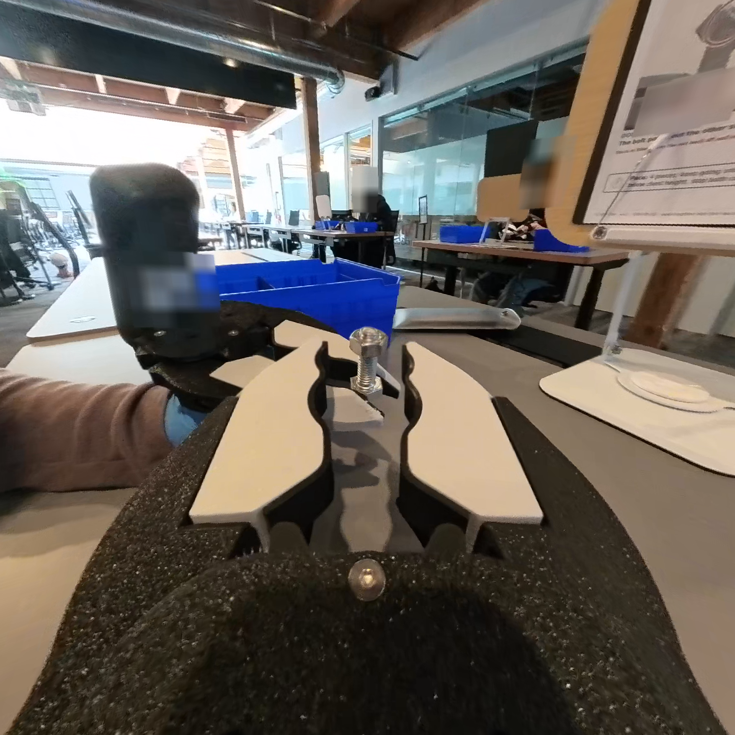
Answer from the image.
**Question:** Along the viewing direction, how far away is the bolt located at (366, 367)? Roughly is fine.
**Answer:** 16 centimetres

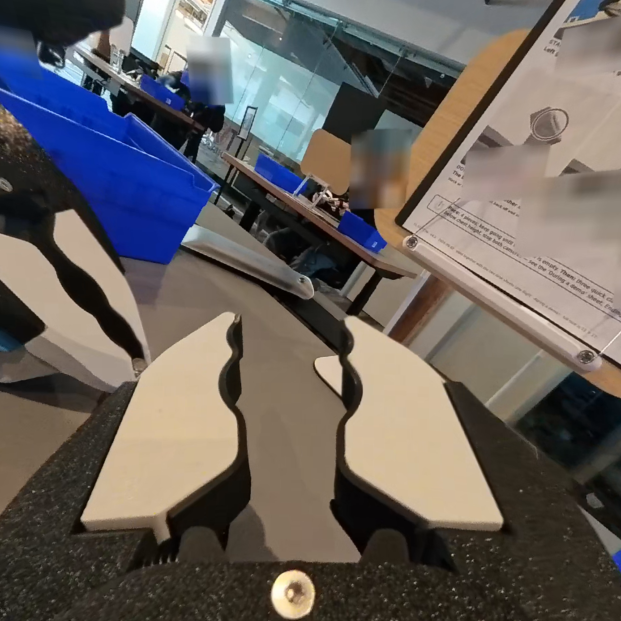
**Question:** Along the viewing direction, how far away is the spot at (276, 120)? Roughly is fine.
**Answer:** 492 centimetres

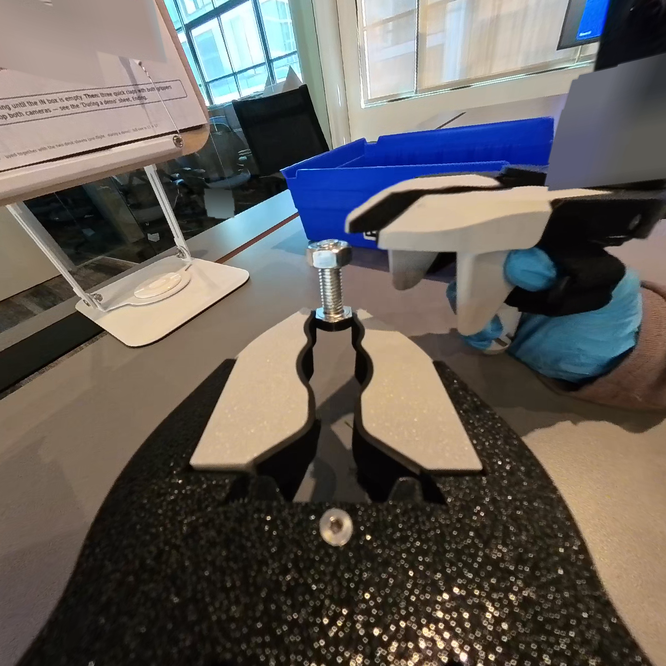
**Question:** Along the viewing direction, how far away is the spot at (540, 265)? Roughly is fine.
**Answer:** 11 centimetres

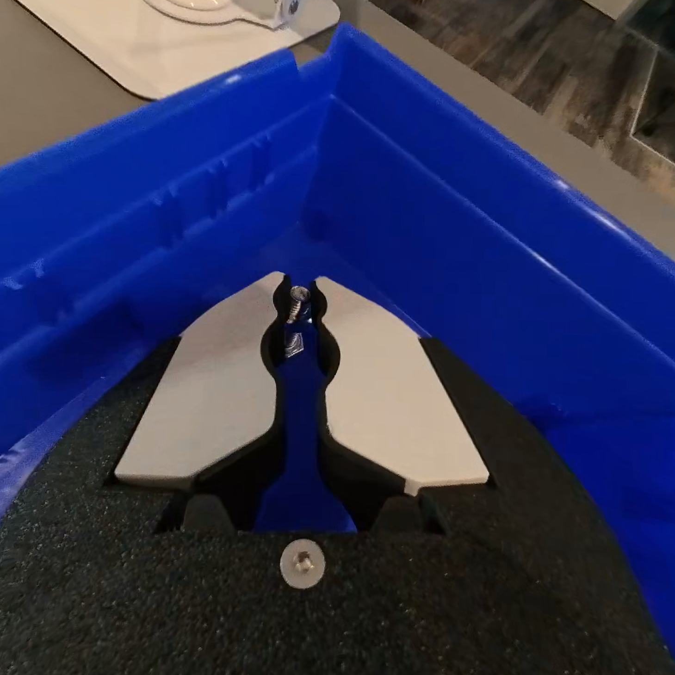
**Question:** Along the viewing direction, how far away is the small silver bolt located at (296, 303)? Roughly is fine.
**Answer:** 13 centimetres

